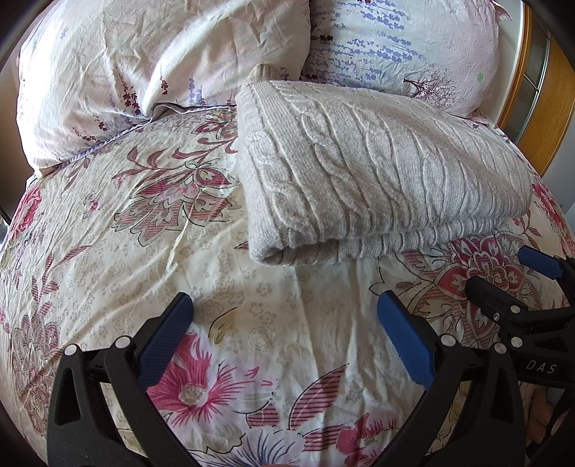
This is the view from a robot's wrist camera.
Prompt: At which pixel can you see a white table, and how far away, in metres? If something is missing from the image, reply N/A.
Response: N/A

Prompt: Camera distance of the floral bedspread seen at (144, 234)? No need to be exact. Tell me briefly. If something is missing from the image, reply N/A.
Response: Close to 0.13 meters.

